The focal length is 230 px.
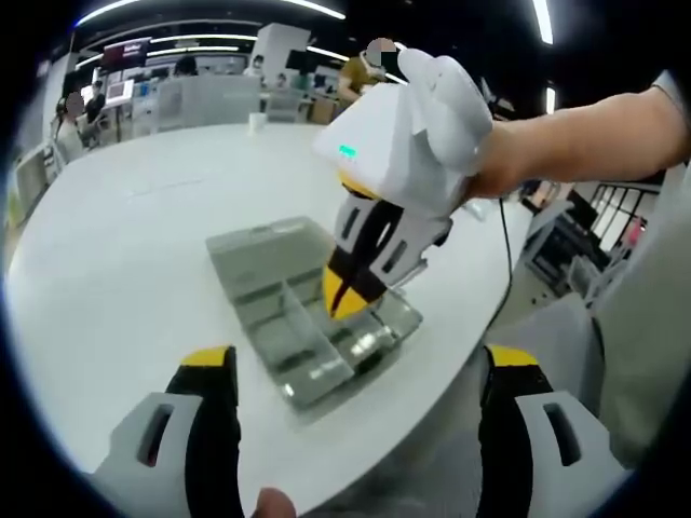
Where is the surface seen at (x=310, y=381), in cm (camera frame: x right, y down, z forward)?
(-3.6, 10.3, 15.8)

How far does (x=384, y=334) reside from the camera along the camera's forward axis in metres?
0.209

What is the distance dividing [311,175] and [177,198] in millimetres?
332

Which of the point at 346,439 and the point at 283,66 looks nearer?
the point at 346,439

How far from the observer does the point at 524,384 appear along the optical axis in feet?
0.198

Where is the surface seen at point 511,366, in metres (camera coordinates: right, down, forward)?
(0.068, 0.051, 0.074)

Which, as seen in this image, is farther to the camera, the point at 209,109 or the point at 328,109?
the point at 328,109

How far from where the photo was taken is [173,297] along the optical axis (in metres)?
0.204

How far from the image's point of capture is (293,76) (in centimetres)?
303.5

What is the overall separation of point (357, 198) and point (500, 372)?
145mm

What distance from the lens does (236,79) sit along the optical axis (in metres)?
0.841

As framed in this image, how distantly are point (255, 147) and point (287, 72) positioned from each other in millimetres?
3696

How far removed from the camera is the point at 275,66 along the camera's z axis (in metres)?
2.788

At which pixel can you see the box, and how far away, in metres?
(270,244), 0.301 metres

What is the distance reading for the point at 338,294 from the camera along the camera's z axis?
189 mm

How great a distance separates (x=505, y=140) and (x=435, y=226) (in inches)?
3.20

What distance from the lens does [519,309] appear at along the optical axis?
1.734 m

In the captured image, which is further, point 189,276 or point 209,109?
point 209,109
